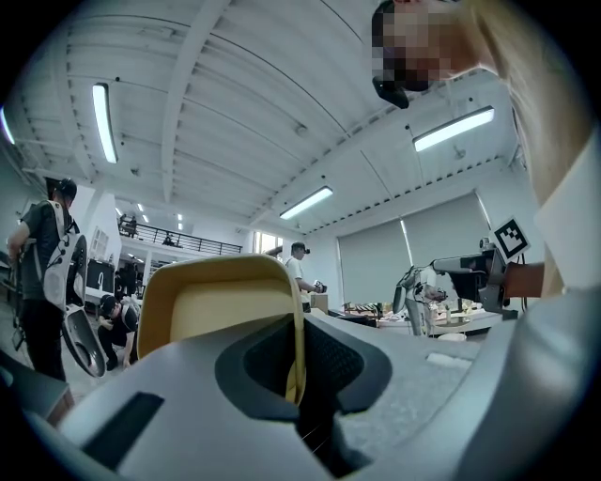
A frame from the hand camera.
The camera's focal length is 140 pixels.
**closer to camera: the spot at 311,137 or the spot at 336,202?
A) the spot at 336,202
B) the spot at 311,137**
B)

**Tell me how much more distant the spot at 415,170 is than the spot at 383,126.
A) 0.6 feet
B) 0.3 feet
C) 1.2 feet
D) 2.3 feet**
D)

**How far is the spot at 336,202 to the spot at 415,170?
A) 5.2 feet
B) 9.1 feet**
A)

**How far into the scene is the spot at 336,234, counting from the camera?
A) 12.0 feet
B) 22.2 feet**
A)

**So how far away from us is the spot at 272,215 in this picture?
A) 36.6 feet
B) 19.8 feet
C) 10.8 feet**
C)

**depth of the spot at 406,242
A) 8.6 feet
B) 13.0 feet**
A)

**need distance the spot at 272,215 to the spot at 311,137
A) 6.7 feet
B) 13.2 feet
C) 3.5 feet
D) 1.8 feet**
A)

